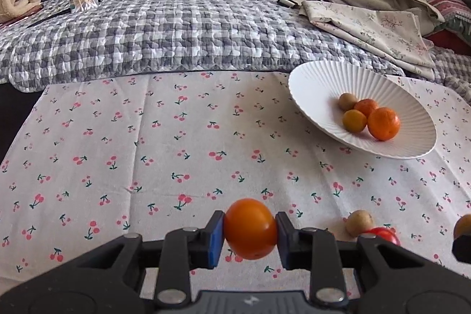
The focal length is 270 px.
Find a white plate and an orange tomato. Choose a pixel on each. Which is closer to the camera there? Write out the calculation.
White plate: pixel (311, 84), depth ~ 35.6 cm
Orange tomato: pixel (250, 229), depth ~ 13.0 cm
Depths: 13.0 < 35.6
Closer: orange tomato
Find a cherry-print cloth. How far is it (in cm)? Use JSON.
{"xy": [145, 157], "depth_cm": 26.5}
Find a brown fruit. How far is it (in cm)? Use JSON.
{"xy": [359, 222], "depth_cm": 21.4}
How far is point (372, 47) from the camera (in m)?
0.461
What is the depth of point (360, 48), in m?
0.463
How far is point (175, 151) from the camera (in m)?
0.276
